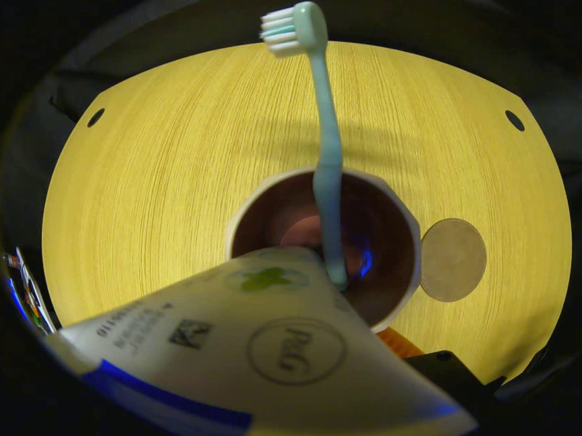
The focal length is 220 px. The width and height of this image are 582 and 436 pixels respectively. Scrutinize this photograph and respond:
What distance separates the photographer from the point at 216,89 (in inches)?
9.18

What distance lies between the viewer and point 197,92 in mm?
235

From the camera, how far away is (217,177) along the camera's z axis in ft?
0.71

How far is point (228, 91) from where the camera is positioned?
0.23m

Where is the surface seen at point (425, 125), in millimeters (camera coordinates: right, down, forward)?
(168, -138, 210)

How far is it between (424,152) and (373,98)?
104mm

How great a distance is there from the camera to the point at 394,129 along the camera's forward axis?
213 mm

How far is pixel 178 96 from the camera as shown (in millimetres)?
237

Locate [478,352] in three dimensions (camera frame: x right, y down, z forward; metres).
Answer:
(0.274, 0.245, 0.163)

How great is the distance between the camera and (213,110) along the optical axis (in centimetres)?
22.9

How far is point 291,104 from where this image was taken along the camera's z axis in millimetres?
224

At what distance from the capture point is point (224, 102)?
230 mm

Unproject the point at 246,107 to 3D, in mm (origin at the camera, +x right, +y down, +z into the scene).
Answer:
(-60, -152, 227)
